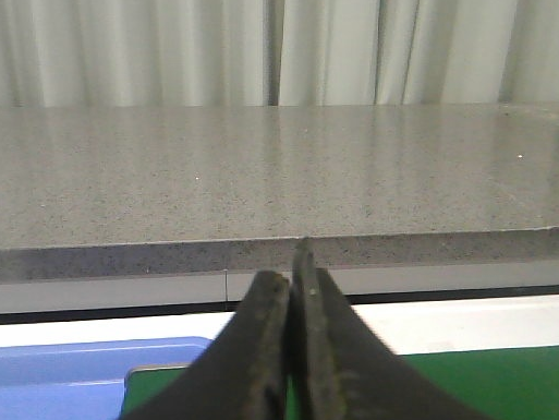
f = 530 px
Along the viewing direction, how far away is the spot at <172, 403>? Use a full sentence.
In camera coordinates, the spot at <172, 403> has a depth of 0.071 m.

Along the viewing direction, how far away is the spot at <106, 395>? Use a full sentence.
In camera coordinates, the spot at <106, 395> has a depth of 0.517 m.

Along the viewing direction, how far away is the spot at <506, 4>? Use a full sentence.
In camera coordinates, the spot at <506, 4> has a depth of 1.105 m.

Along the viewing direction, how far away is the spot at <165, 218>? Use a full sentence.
In camera coordinates, the spot at <165, 218> has a depth of 0.647 m.

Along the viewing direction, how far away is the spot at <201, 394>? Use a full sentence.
In camera coordinates, the spot at <201, 394> has a depth of 0.073 m.

